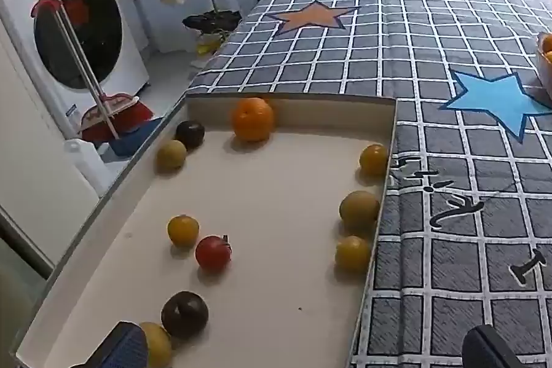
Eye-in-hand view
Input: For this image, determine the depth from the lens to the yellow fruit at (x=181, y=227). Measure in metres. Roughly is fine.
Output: 0.26 m
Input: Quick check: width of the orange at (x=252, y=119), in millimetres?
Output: 37 mm
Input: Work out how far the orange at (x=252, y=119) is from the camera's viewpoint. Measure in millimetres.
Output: 322 mm
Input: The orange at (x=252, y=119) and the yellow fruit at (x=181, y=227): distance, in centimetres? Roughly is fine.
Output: 12 cm
